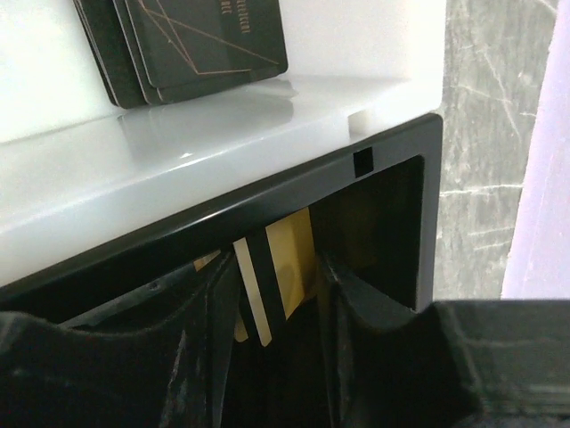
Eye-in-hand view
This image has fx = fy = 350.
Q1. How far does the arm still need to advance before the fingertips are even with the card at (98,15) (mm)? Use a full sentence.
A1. In the gripper's forward direction, the gap from the tips to the card at (98,15) measures 35 millimetres.

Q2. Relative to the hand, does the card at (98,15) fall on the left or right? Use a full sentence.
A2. With respect to the fingers, the card at (98,15) is located on the left.

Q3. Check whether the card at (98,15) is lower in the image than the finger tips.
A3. No.

